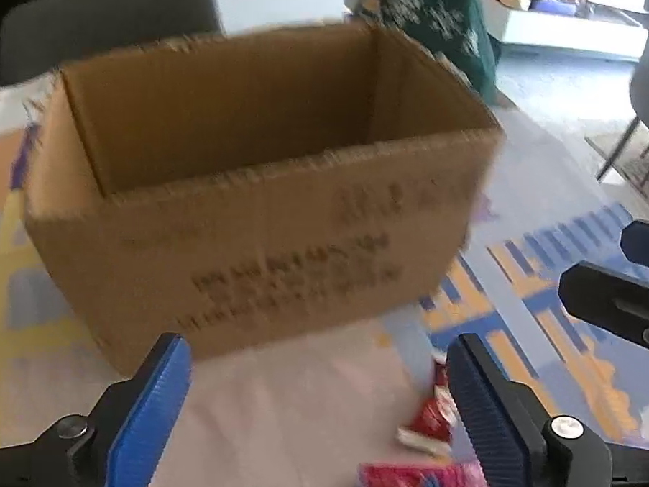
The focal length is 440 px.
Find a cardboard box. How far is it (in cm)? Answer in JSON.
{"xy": [253, 188], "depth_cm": 17.6}
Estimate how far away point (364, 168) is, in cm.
18.8
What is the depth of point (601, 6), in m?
2.294
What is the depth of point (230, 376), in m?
0.266
